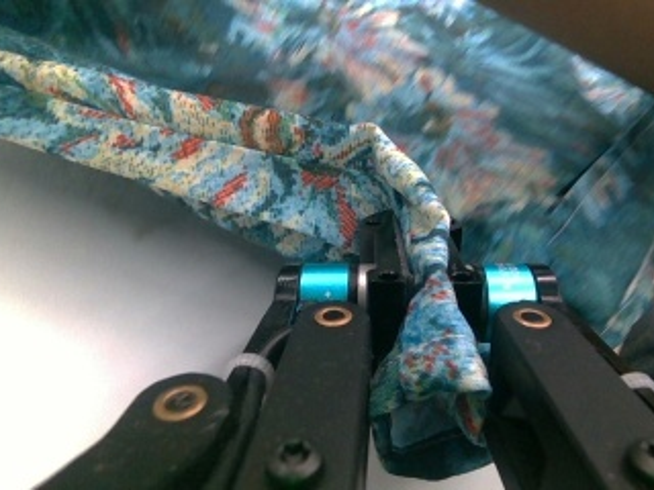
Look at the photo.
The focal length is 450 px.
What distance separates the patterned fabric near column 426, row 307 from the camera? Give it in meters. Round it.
0.08
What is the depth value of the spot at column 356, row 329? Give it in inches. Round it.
3
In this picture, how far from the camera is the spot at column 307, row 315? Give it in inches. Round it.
3
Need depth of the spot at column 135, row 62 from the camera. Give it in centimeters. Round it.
22
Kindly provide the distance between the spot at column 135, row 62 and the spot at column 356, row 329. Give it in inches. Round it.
8
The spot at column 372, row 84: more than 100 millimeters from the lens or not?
yes
